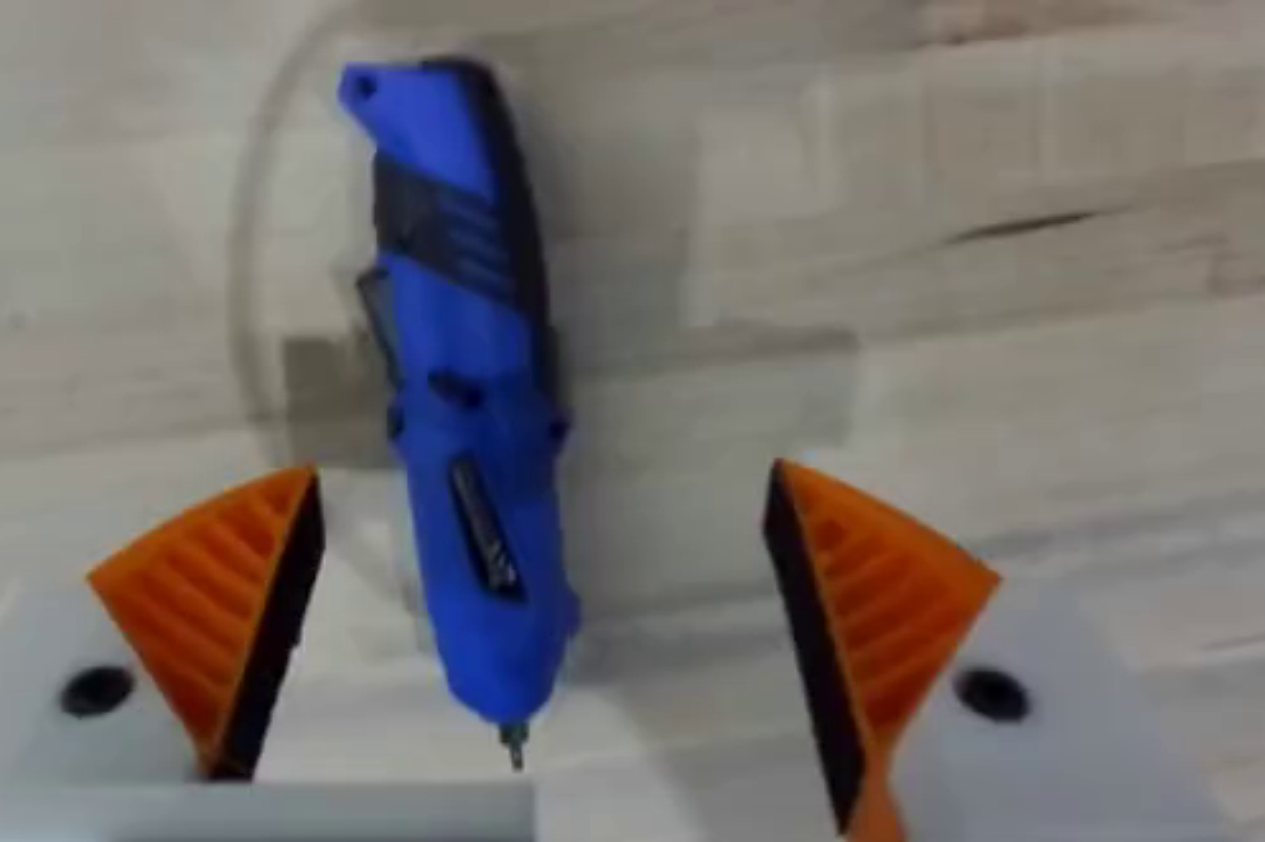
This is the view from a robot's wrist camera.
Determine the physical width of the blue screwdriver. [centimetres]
5.2cm

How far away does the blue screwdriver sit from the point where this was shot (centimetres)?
26.1cm

